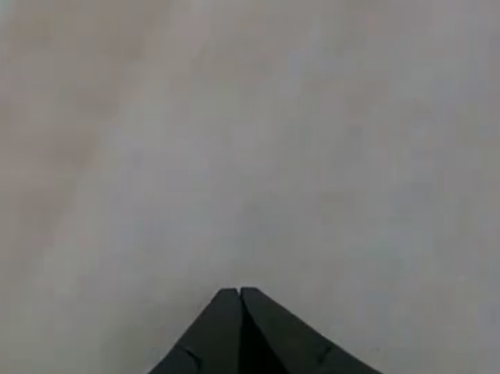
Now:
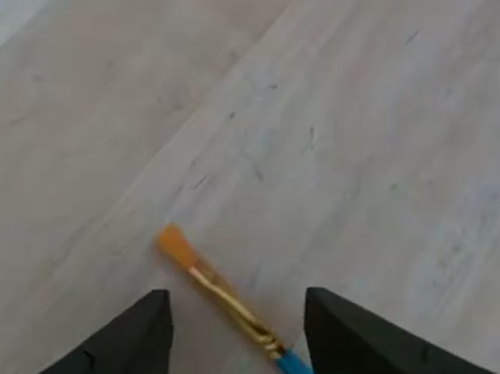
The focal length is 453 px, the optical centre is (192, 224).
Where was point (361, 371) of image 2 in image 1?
on the gripper
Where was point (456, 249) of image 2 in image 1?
[449, 219]
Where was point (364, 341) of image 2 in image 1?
on the gripper
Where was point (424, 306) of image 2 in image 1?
[431, 294]
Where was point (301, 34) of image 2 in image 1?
[208, 52]
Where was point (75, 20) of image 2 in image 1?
out of view
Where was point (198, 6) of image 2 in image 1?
[95, 63]
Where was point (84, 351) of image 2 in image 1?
on the gripper
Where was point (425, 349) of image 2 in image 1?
on the gripper
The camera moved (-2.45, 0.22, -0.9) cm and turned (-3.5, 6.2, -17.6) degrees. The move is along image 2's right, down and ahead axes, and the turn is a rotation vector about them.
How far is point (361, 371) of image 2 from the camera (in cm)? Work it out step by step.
Same point in image 1: it moves with the camera, so can't triangulate
Depth by eye ≈ 7.7 cm
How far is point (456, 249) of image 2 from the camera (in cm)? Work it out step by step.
Same point in image 1: (449, 219)
Lens distortion: small
Without the rotation = (449, 219) rotated by (3.5, -6.2, 17.6) degrees = (382, 259)
Shift in x = 382 - 456 = -74 px
Pixels from centre = 382 - 192 = 190 px
Depth = (focal length · move right - pixels from centre · move ahead) / shift = (453 · (-2.45) - 190 · (-0.9)) / (-74) = (-1109.85 - (-171)) / (-74) = -938.85 / (-74) = 12.7 cm
